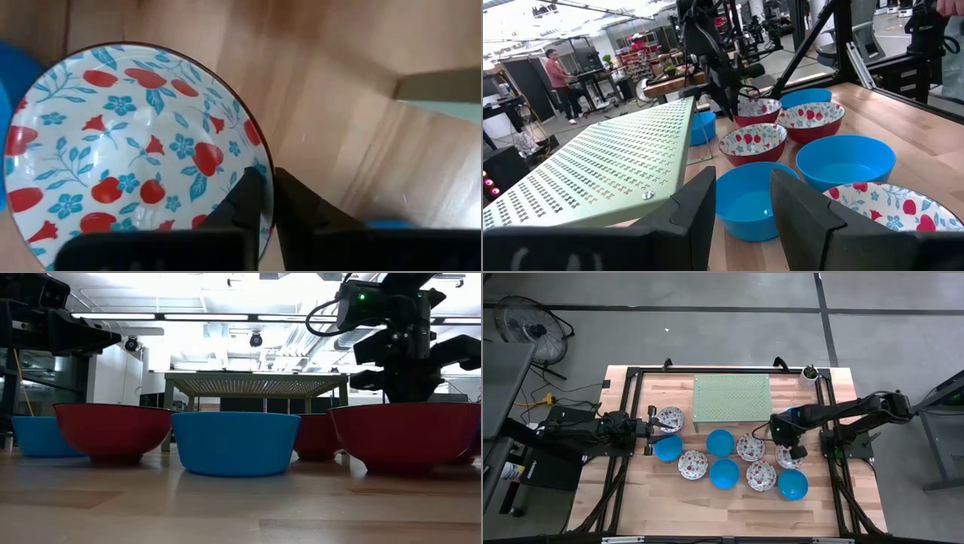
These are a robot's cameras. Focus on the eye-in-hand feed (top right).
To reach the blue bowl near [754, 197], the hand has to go right.
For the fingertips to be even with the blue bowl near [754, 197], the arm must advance 22 centimeters.
